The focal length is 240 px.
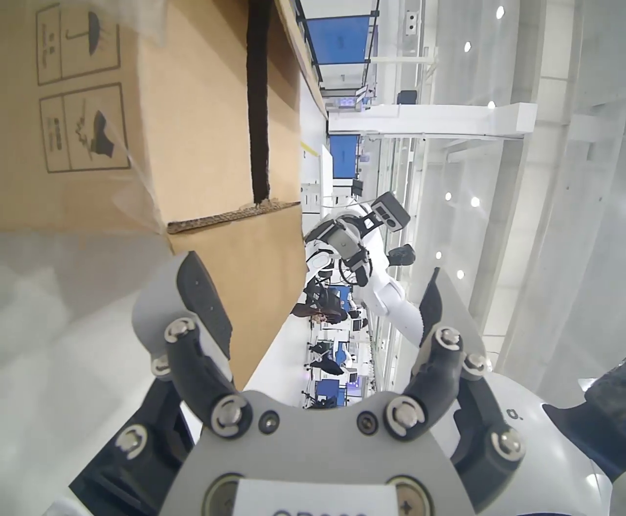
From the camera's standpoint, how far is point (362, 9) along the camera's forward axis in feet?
9.43

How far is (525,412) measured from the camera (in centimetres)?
36.3

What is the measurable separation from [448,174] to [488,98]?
1928 millimetres

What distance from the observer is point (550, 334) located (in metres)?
3.96

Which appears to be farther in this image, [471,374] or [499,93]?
[499,93]

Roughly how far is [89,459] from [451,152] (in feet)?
24.27

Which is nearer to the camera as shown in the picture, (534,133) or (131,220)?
(131,220)

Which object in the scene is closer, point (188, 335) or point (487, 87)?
point (188, 335)

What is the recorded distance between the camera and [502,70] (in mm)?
4088

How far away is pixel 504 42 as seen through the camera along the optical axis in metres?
3.90

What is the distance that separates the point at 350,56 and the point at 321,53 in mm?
542

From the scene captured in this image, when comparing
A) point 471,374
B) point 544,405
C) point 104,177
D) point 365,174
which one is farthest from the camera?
point 365,174

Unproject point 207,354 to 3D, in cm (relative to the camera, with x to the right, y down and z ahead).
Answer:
(-3.8, 3.3, 7.7)

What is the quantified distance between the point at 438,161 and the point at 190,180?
724.1 centimetres

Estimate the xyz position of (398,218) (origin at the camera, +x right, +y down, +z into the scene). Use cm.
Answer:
(13.7, -6.8, 40.2)

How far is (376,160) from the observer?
22.305 ft

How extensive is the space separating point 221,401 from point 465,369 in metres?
0.07

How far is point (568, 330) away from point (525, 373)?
1396 millimetres

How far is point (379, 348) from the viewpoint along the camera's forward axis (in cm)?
597.7

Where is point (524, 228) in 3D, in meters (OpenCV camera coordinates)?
(3.990, -0.567, 4.382)

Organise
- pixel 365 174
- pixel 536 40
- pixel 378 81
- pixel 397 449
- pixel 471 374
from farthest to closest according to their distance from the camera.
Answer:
1. pixel 365 174
2. pixel 378 81
3. pixel 536 40
4. pixel 471 374
5. pixel 397 449

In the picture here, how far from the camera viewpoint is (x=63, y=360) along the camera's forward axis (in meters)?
0.19

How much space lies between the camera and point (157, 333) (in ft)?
0.25
